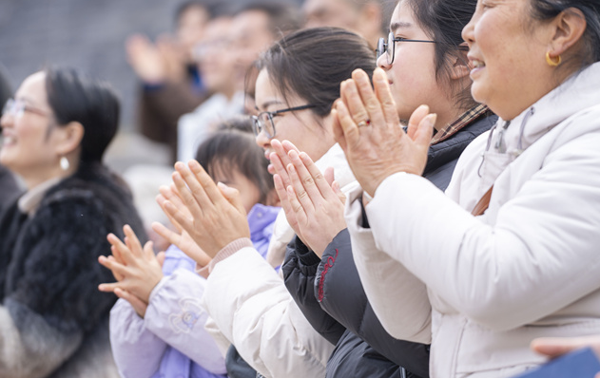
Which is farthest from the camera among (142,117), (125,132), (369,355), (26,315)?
(125,132)

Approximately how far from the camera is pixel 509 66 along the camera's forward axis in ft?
13.0

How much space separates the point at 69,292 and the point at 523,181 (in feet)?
13.1

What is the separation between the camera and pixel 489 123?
513 centimetres

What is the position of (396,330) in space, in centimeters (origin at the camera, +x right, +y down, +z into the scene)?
(22, 32, 403)

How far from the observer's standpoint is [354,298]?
4.36 m

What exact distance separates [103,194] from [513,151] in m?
4.06

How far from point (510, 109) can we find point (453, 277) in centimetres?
77

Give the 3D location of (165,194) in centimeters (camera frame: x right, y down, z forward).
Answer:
(-41, 2, 548)

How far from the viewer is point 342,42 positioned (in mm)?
6218

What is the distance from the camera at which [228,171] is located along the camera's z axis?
22.4 feet

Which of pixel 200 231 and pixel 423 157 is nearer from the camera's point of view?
pixel 423 157

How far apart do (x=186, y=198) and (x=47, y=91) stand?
3214mm

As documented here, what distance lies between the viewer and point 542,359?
352 cm

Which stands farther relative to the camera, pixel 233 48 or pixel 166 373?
pixel 233 48

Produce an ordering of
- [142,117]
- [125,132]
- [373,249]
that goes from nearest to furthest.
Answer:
[373,249]
[142,117]
[125,132]

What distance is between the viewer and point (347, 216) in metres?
3.81

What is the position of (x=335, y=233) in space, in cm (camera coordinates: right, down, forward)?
(9, 12, 467)

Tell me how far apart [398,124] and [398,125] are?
1cm

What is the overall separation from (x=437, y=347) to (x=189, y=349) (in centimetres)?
250

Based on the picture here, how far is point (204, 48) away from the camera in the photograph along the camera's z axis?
13.4m

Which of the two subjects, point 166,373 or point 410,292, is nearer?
point 410,292

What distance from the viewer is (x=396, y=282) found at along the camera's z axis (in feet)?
12.7
